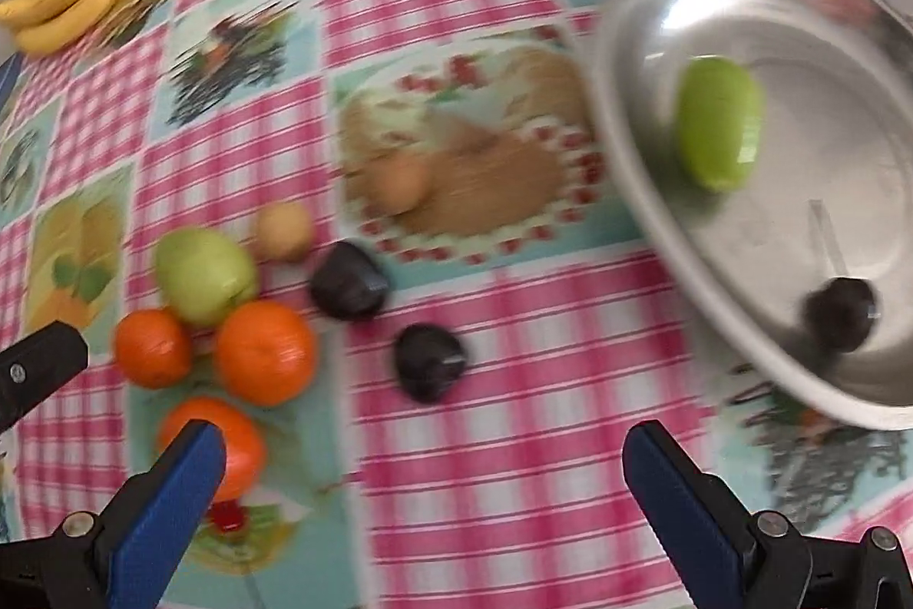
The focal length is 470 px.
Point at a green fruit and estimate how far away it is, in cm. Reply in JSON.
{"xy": [719, 116], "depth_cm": 13.2}
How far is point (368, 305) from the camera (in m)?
0.16
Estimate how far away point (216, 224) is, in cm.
20.7
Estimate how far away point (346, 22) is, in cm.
22.6
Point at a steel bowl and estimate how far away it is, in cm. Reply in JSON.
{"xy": [813, 220], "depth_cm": 14.2}
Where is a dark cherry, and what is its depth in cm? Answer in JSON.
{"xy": [429, 359], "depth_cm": 14.6}
